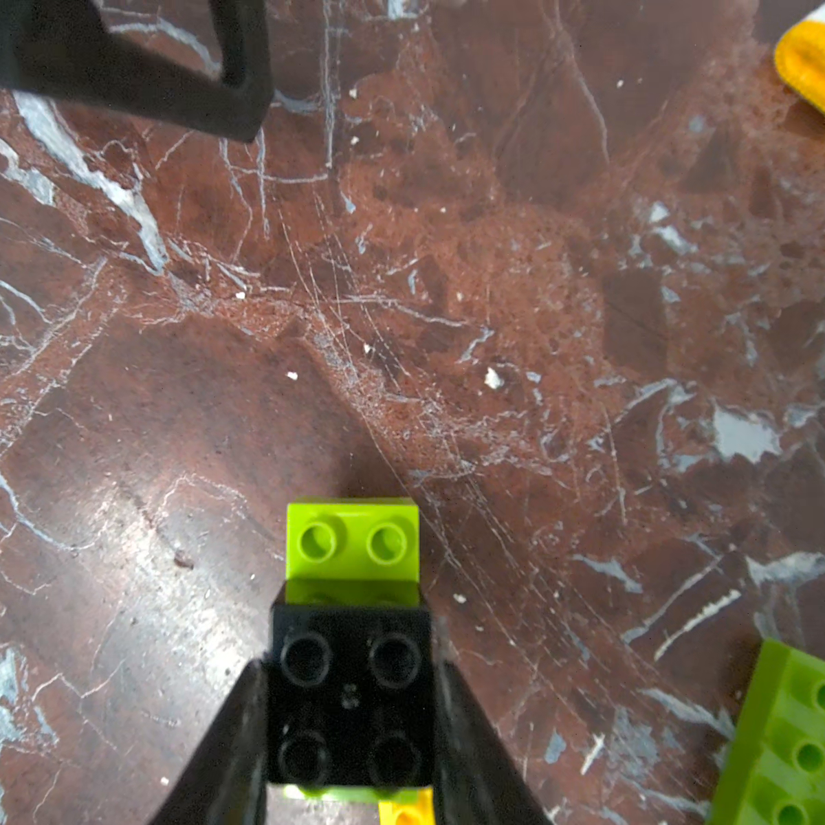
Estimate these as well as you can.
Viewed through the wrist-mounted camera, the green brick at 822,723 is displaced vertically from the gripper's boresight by 1.6 inches down.
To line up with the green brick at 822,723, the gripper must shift right.
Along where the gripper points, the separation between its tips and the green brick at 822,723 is 0.7 inches.
